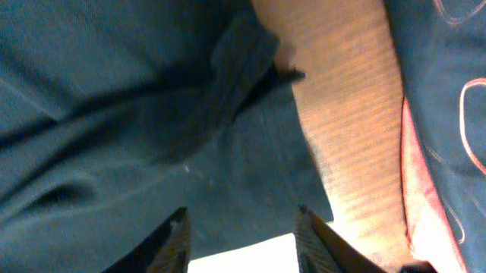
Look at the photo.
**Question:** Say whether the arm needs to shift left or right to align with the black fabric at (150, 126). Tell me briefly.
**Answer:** The answer is left.

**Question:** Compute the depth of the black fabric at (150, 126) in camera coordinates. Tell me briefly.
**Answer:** The camera is 13.7 cm from the black fabric at (150, 126).

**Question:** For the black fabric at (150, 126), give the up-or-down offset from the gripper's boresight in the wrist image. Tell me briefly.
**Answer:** Shift 1.9 cm up to line up.

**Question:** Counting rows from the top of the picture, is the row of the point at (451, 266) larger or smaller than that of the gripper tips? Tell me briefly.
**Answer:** The row number is larger for the point at (451, 266).

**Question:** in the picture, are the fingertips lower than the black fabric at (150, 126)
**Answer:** Yes.

